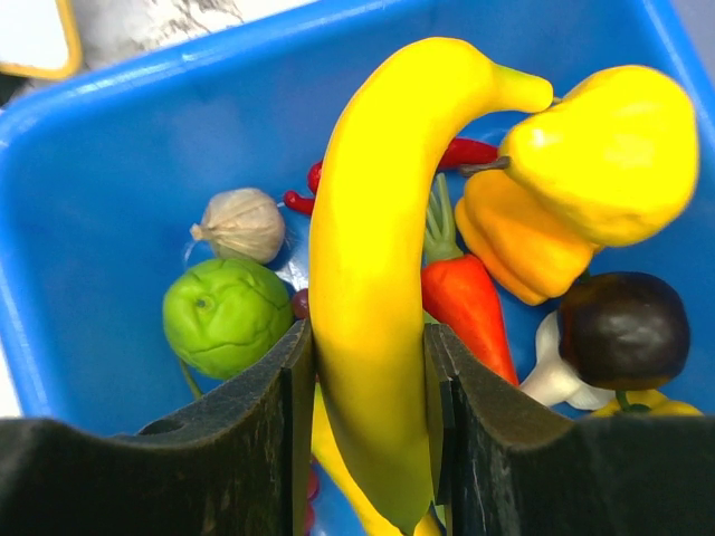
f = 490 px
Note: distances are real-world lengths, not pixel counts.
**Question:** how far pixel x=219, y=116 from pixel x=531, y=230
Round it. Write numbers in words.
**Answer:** Six inches.

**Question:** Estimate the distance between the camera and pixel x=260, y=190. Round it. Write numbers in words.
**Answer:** Twelve inches.

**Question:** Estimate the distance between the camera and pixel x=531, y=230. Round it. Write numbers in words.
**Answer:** Ten inches.

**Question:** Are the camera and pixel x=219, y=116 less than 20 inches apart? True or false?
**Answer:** True.

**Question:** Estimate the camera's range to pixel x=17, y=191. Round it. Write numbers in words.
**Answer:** Eight inches.

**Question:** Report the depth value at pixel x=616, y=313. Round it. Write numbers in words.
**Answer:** Nine inches.

